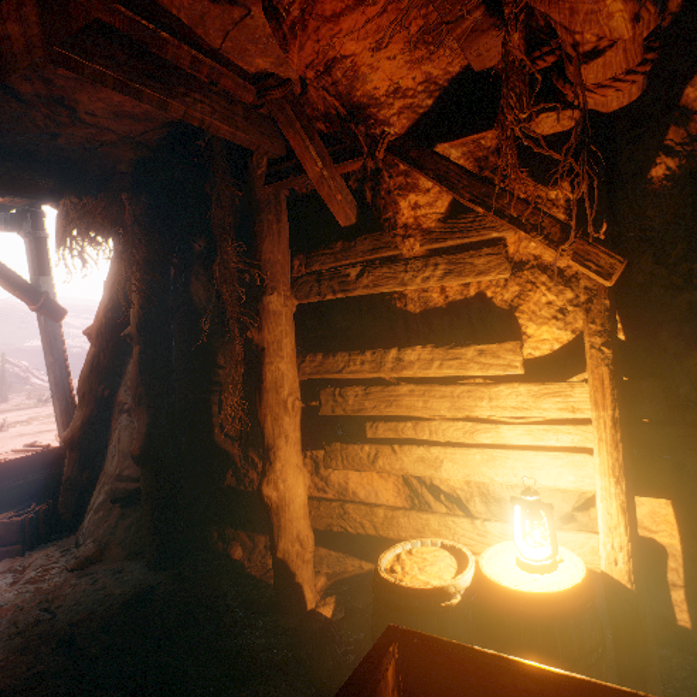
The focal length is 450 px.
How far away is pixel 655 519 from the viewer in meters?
3.31

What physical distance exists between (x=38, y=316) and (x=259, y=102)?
17.5 feet

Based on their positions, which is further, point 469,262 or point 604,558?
point 469,262

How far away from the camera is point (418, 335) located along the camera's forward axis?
3739 mm

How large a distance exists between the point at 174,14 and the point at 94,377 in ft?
15.2

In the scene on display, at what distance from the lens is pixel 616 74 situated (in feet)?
6.78

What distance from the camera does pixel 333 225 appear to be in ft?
13.7

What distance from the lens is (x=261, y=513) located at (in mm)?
5183

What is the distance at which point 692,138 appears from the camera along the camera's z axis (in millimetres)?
2515

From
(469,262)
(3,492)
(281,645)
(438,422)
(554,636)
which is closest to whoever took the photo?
(554,636)

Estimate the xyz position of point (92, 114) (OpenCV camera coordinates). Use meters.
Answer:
(-2.00, -1.86, 3.60)

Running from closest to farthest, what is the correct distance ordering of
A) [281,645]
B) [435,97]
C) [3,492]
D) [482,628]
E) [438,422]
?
[482,628] → [435,97] → [438,422] → [281,645] → [3,492]

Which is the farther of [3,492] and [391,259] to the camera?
[3,492]

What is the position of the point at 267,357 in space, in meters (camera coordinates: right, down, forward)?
(-0.69, 0.06, 4.01)

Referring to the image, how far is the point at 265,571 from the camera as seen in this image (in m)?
5.07

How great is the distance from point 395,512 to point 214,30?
3.65 meters

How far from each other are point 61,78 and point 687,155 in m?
4.18

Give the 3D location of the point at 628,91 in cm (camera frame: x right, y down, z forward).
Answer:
(150, -138, 222)

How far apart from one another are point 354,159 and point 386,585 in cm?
296

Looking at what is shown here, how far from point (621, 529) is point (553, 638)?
0.78m

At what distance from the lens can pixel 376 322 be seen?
412 cm

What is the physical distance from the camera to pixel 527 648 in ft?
7.83
